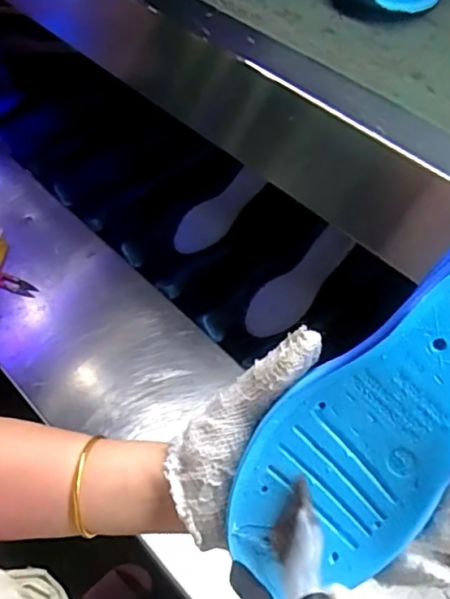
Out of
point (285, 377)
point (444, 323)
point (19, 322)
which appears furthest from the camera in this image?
point (19, 322)

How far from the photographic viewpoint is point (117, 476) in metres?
0.333

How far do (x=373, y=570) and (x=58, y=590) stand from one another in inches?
7.73

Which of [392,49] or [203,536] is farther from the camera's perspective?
[392,49]

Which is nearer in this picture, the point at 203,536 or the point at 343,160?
the point at 203,536

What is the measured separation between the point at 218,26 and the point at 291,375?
12.34 inches

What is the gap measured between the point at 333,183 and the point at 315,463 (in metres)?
0.703

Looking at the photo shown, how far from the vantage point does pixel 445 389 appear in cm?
27.0

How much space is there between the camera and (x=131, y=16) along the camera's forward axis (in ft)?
1.677

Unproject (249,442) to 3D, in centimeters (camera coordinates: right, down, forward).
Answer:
(1.3, 7.7, 30.5)

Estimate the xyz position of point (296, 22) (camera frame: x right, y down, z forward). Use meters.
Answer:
(0.059, -0.234, 0.478)

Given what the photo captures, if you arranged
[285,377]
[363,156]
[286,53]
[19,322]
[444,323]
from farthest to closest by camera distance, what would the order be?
[363,156]
[19,322]
[286,53]
[285,377]
[444,323]

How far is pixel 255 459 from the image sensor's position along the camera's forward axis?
306 millimetres

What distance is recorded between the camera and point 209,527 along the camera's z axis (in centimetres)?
31.7

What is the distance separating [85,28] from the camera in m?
0.575

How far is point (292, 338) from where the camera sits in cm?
29.4

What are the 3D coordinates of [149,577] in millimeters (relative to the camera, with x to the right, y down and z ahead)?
(-167, 603, 1210)

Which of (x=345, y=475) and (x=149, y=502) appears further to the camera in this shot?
(x=149, y=502)

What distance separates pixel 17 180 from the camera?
0.945 m

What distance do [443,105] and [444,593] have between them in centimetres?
49.8

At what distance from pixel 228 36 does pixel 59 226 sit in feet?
1.778

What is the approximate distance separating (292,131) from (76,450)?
2.146 ft

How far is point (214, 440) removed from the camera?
31.3 centimetres
